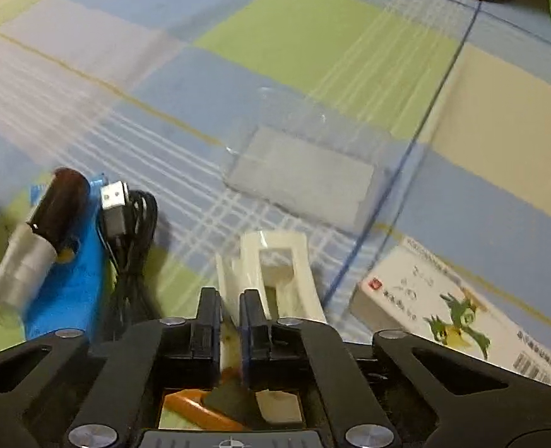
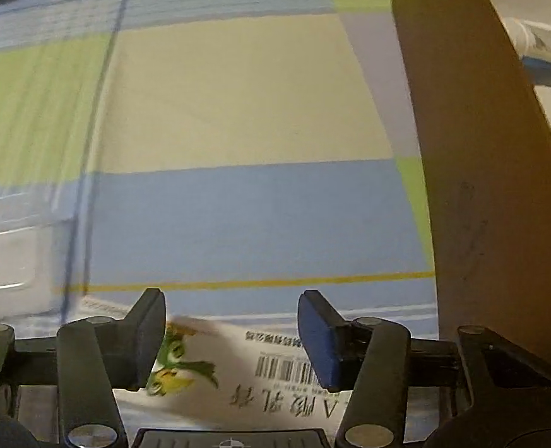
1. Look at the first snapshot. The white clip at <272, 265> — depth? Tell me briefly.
Looks like 18.6 cm.
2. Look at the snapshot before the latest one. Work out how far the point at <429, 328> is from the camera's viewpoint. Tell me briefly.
Around 19.1 cm.
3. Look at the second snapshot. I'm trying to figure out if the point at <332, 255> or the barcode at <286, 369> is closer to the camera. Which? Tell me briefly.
That's the barcode at <286, 369>.
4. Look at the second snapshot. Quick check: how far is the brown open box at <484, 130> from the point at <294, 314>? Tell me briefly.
They're about 11.1 cm apart.
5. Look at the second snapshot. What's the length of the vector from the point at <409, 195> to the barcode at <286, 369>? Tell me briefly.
It's about 11.8 cm.
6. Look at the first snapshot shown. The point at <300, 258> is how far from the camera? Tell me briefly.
Approximately 19.3 cm.
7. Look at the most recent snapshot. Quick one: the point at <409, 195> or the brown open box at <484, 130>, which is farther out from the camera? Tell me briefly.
The point at <409, 195> is farther.
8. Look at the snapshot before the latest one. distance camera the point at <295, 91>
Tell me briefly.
About 30.9 cm.
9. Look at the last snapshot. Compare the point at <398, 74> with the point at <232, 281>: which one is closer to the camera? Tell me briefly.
Looks like the point at <232, 281>.
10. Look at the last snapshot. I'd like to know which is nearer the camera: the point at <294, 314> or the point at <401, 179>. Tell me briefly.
The point at <294, 314> is nearer the lens.
